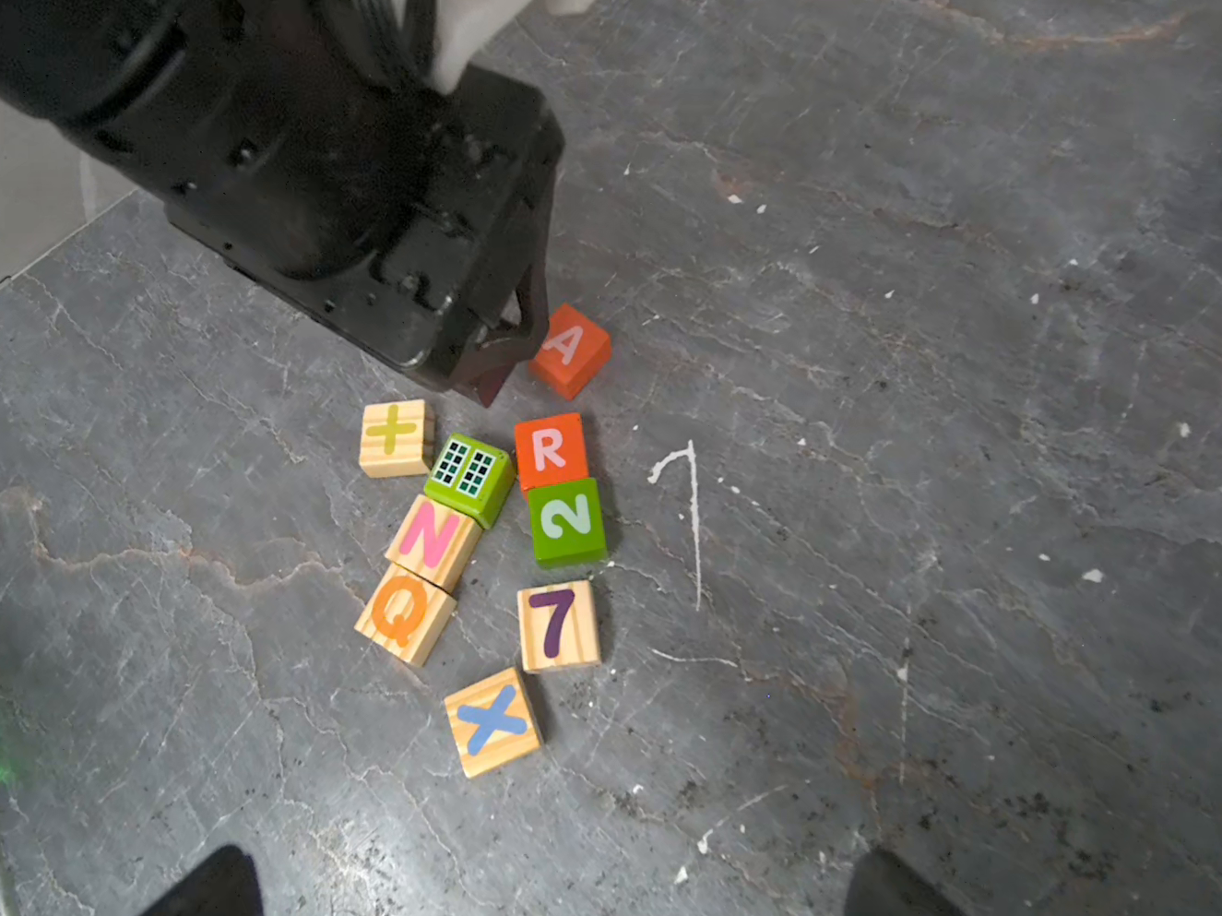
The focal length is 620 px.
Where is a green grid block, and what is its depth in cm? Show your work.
Location: (468, 472)
Edges: (437, 461), (508, 497)
Size in pixels = sqrt((508 - 437)^2 + (497 - 461)^2) = 80 px
Physical size: about 3.3 cm
Distance = focal length * physical size / size in pixels = 620 * 3.3 / 80 = 25.6 cm
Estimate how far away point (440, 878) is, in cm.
23.2
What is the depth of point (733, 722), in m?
0.232
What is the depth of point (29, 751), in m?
0.276
